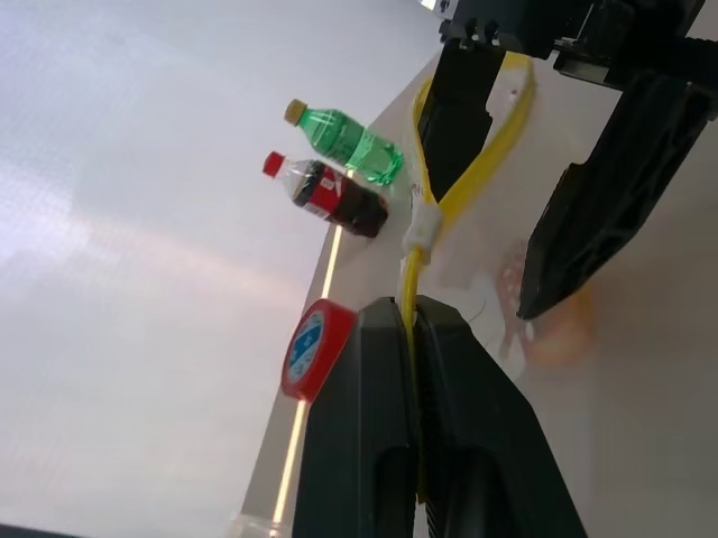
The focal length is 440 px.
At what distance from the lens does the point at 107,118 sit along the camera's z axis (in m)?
0.700

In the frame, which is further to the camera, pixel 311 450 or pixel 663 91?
pixel 663 91

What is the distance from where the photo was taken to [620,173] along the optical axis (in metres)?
0.118

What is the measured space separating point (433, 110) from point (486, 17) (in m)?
0.041

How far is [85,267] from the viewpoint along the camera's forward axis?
2.159 ft

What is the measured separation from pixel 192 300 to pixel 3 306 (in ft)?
0.818

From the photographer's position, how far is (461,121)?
0.169 meters

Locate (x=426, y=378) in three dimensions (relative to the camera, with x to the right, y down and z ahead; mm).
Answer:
(11, 17, 71)

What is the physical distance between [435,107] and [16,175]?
70.0cm

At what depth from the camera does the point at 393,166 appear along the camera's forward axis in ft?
1.922

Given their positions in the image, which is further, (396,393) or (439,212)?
(439,212)

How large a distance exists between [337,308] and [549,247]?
34.3 centimetres

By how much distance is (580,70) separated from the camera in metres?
0.132

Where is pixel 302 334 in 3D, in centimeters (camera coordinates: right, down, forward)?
(-6.4, 7.3, 50.2)

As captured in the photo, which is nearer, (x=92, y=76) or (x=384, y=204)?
(x=384, y=204)

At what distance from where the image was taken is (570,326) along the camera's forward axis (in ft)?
0.733

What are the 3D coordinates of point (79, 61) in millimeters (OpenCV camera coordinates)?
(-443, -331, 691)

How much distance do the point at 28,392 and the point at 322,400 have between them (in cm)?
72.1

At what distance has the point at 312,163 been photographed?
0.524 meters

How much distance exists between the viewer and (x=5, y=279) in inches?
23.88

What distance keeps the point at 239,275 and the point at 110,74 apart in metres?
0.387

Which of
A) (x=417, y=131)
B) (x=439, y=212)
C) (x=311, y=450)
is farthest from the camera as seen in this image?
(x=417, y=131)

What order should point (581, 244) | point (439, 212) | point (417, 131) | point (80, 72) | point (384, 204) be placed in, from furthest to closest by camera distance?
point (80, 72) > point (384, 204) > point (417, 131) > point (581, 244) > point (439, 212)
